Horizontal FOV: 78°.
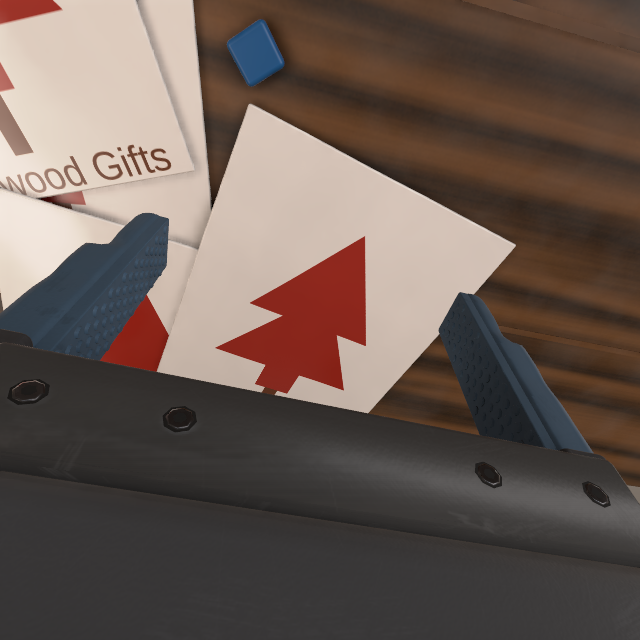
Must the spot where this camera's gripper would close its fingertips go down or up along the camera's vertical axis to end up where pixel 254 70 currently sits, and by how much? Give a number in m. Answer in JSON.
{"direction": "up", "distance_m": 0.132}

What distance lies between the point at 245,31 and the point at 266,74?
23 mm

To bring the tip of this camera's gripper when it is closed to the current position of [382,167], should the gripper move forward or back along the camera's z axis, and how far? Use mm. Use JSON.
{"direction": "forward", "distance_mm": 121}

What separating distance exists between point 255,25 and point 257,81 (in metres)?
0.03

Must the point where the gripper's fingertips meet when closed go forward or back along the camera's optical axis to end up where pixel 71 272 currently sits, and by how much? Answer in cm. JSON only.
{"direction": "back", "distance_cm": 5.3}

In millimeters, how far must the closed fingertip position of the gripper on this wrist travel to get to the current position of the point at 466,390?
67

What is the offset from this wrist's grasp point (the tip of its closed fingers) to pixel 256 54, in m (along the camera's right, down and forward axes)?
(-0.035, -0.138, 0.076)

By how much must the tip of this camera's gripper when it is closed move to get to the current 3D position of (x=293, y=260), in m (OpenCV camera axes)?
(-0.019, -0.031, 0.157)

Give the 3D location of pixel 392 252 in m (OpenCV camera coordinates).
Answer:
(0.057, -0.053, 0.308)

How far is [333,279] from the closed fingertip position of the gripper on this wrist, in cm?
17.0

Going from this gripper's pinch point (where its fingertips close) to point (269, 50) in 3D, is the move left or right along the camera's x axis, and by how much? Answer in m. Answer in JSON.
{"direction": "left", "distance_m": 0.027}

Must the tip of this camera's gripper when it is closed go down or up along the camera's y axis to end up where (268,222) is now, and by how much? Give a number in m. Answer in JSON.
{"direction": "up", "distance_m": 0.056}

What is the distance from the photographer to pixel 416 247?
30.5cm

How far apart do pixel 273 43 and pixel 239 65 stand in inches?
0.92

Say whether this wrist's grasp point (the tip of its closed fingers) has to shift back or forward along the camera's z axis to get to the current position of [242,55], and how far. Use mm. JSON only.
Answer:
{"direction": "forward", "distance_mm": 77}

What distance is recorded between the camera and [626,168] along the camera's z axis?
271 millimetres

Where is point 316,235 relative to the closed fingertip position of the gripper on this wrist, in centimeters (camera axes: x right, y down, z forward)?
(-0.1, -4.8, 14.5)

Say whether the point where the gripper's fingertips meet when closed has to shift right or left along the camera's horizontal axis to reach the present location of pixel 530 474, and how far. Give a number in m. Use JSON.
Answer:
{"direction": "right", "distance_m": 0.038}

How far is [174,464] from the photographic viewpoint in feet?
0.17

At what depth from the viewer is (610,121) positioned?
254 mm
